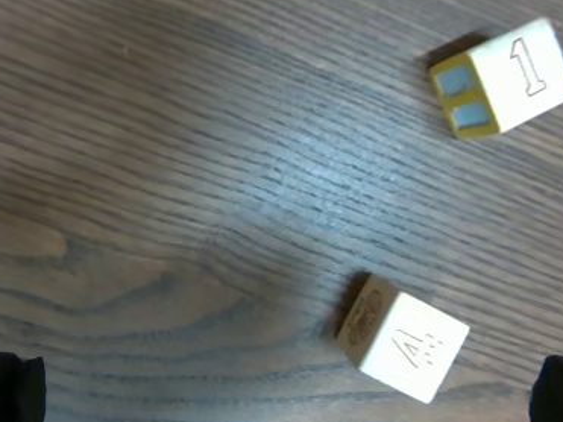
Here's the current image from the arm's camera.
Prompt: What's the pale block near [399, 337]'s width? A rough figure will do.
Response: about 4 cm

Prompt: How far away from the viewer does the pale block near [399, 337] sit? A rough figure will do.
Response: about 16 cm

